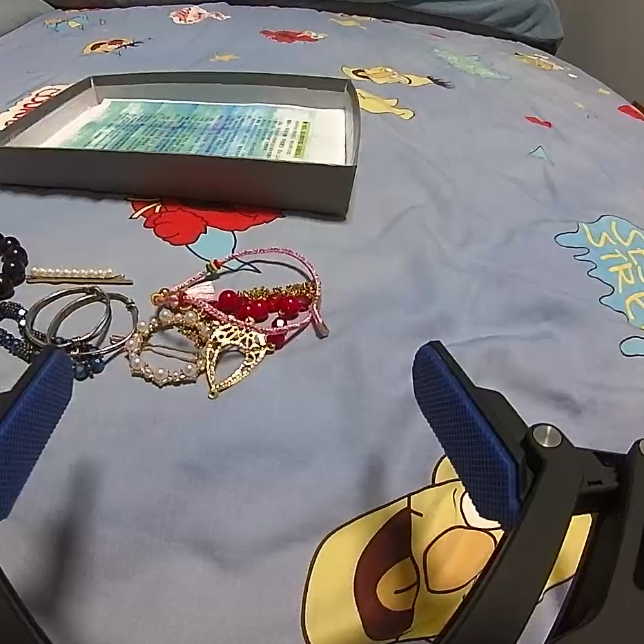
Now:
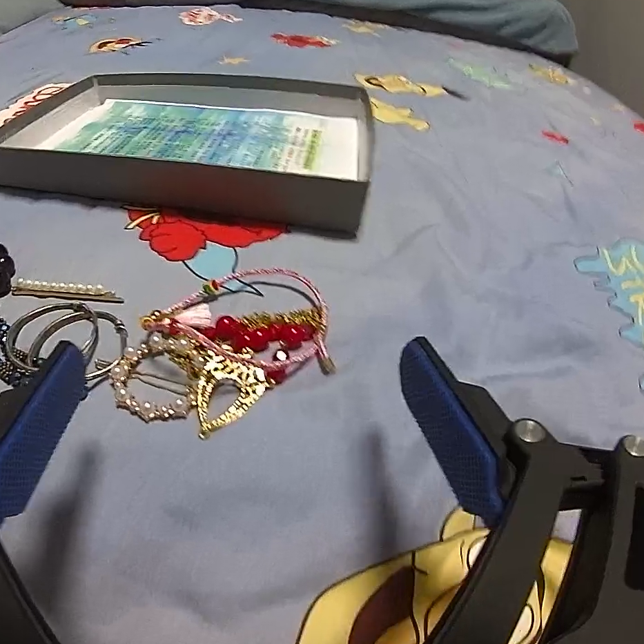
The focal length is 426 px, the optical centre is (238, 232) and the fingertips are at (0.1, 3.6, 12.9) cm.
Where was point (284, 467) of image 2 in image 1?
[287, 421]
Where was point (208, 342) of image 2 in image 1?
[215, 312]
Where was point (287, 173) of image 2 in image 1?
[279, 161]
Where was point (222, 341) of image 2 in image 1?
[226, 312]
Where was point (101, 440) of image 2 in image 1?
[118, 407]
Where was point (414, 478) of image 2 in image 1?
[406, 430]
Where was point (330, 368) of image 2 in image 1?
[324, 333]
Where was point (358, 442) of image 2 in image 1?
[353, 398]
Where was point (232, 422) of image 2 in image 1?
[238, 382]
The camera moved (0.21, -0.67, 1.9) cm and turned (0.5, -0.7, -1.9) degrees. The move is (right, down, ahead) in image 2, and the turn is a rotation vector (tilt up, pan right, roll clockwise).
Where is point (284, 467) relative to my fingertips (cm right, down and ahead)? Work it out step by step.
In image 1: (287, 421)
Lens distortion: too large to triangulate
Depth by eye ≈ 12.9 cm
Right of the camera ≈ 1.6 cm
Down from the camera ≈ 8.0 cm
Offset = (right, down, depth) - fingertips = (1.6, 8.0, 12.9) - (0.1, 3.6, 12.9) = (1.5, 4.4, 0.0) cm
Between the fingers? no
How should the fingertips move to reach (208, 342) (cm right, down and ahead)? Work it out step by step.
In image 1: (215, 312)
Lens distortion: small
Without the rotation = (215, 312) rotated by (-0.5, 0.7, 1.9) degrees = (217, 315)
Shift in y = 315 - 342 = -27 px
Pixels from centre = 315 - 232 = 83 px
Depth = (focal length · move down - pixels from centre · move ahead) / shift = (426 · (-0.67) - 83 · 1.9) / (-27) = (-285.42 - 157.7) / (-27) = -443.12 / (-27) = 16.4 cm
Right of the camera = (x - centre x) · depth / focal length = (208 - 238) · 16.4 / 426 = -1.2 cm
Down from the camera = (y - centre y) · depth / focal length = (342 - 232) · 16.4 / 426 = 4.2 cm
Offset = (right, down, depth) - fingertips = (-1.2, 4.2, 16.4) - (0.1, 3.6, 12.9) = (-1.3, 0.6, 3.5) cm
Between the fingers? no
